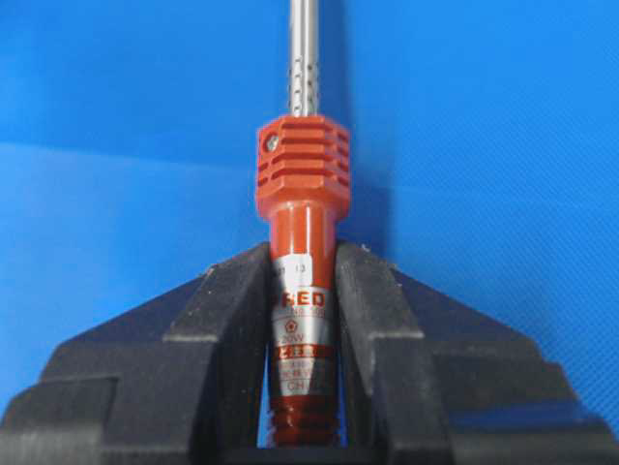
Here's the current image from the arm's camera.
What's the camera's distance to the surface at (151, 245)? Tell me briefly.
Estimated at 17.6 centimetres.
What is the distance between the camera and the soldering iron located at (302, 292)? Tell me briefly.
About 14.7 centimetres from the camera.
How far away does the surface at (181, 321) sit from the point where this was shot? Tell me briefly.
9.5 centimetres.
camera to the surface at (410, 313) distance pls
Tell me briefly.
Depth: 9.6 centimetres.
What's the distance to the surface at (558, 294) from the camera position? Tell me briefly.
Around 15.8 centimetres.
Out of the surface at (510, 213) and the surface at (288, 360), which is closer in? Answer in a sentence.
The surface at (288, 360) is closer.
